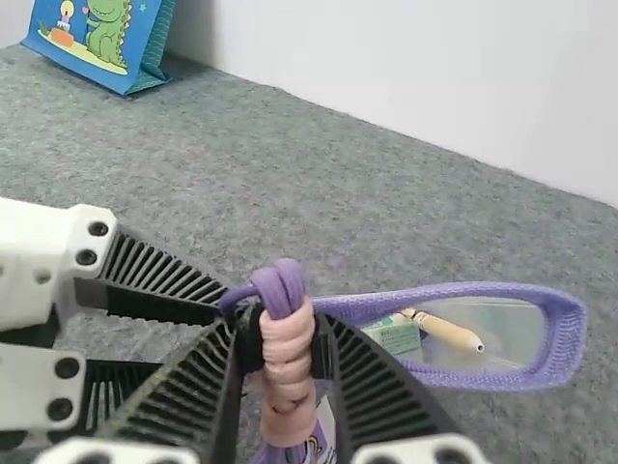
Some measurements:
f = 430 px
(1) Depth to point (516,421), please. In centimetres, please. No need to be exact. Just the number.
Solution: 29
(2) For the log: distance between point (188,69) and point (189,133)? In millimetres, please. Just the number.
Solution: 173
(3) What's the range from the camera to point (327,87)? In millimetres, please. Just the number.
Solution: 573
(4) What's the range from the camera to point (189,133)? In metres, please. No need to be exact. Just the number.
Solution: 0.51
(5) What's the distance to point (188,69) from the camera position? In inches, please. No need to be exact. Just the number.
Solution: 25
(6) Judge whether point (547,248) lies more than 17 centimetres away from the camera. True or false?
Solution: True
